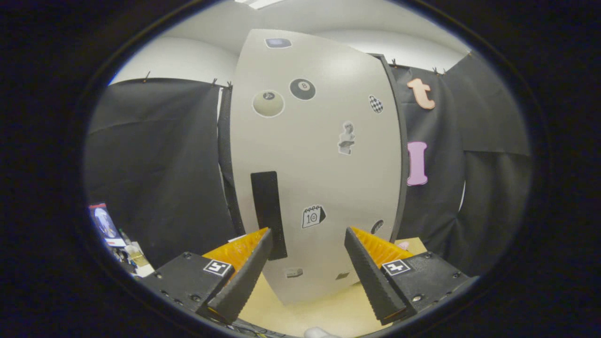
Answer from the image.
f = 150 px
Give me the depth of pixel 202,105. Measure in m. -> Pixel 202,105 sits 0.925m from the camera.
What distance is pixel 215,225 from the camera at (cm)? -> From the lens, pixel 215,225 is about 99.2cm away.
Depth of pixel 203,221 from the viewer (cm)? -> The camera sees pixel 203,221 at a depth of 92.9cm.
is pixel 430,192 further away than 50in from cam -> No.
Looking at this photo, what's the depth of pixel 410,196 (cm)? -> Measured from the camera, pixel 410,196 is 81.6cm away.
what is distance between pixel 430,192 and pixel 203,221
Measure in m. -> The estimated distance from pixel 203,221 to pixel 430,192 is 1.634m.
